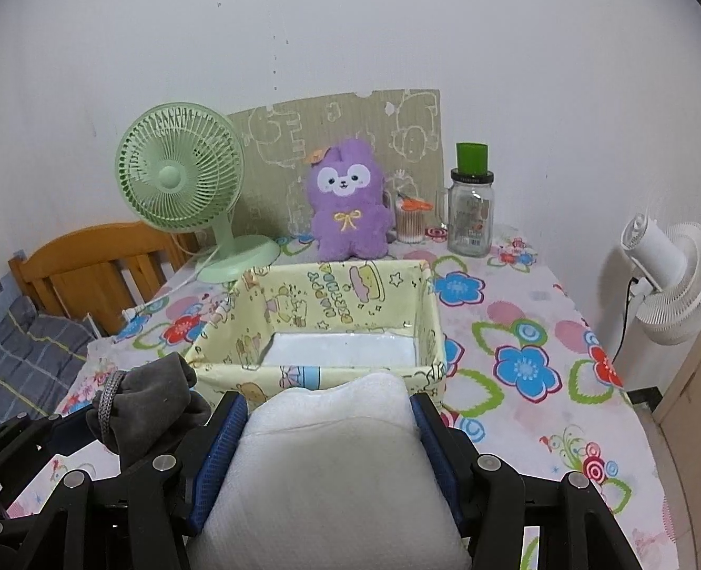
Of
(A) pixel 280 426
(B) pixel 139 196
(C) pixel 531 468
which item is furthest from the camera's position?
(B) pixel 139 196

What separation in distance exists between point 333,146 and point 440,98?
8.97 inches

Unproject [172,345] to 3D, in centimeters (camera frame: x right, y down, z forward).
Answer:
(-25.2, 8.1, 40.3)

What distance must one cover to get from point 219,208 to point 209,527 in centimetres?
48.8

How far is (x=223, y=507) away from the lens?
0.199 ft

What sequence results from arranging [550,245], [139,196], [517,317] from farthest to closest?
[550,245] > [139,196] > [517,317]

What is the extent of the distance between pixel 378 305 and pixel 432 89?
443mm

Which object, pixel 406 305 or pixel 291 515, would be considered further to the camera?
pixel 406 305

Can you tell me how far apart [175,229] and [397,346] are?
0.400m

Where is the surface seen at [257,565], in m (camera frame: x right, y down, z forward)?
(-0.018, 0.058, 0.046)

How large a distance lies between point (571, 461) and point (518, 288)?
279 mm

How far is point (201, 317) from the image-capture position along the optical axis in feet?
1.497

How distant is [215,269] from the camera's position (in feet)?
1.817

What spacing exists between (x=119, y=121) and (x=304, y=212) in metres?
0.521

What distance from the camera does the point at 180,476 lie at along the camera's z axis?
61mm

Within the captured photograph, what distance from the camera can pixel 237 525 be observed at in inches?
2.20

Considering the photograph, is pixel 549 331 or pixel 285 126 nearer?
pixel 549 331

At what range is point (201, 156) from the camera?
0.402 metres

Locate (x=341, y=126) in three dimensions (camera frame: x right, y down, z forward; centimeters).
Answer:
(-1.3, -30.4, 56.9)

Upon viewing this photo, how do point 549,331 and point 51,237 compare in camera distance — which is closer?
point 549,331

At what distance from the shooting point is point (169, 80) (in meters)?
0.512

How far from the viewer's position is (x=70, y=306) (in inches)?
32.70

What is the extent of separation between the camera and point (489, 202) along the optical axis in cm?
47.9
